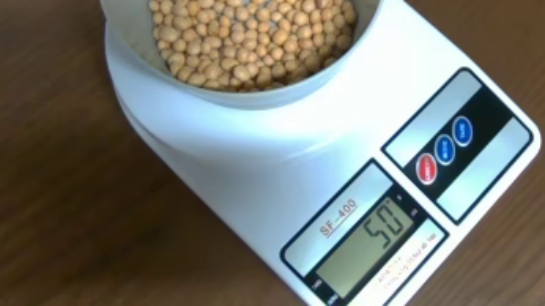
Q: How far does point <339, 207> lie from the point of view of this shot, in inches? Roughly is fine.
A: 10
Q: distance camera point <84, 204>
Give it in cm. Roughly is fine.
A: 28
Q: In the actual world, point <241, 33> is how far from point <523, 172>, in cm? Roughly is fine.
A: 17
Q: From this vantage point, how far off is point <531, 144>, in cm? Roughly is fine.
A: 26
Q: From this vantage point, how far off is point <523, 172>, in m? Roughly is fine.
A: 0.27
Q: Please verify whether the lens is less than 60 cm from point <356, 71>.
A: Yes
